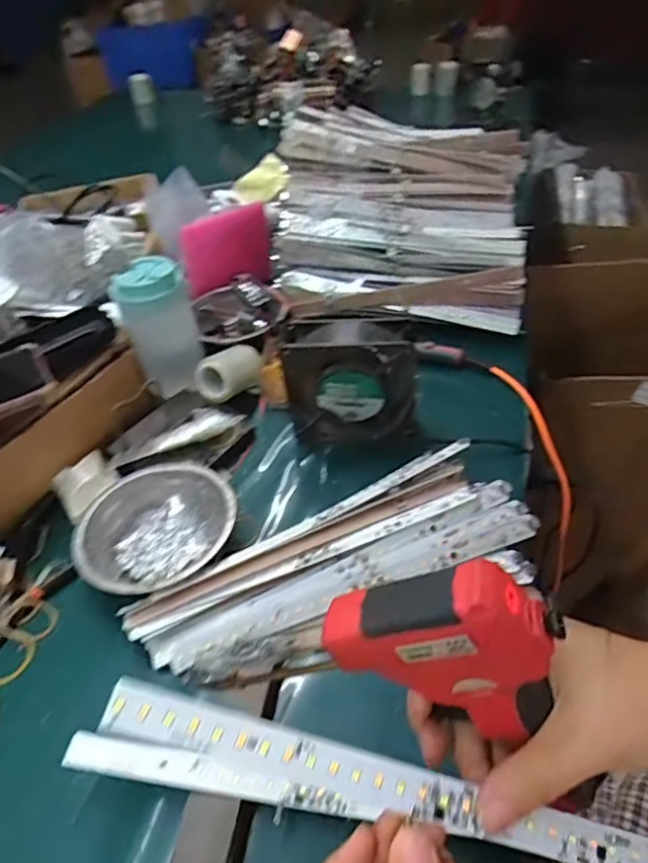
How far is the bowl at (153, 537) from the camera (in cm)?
47.4
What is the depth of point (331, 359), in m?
0.51
